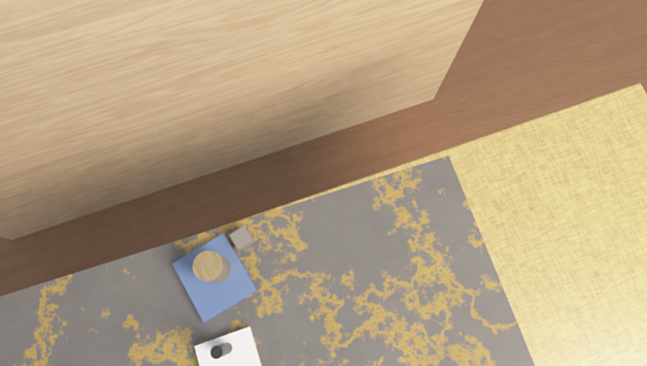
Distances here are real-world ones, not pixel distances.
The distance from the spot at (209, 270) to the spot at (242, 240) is 6.0 cm.
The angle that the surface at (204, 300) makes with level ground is 0°.
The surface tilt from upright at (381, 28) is 0°.
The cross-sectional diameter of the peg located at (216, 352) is 1.4 cm.
